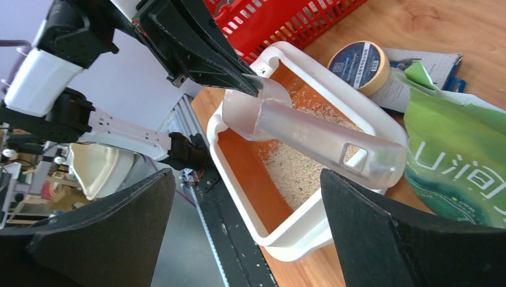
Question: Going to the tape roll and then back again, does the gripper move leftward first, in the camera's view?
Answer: no

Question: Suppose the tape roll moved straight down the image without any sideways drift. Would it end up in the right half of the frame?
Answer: yes

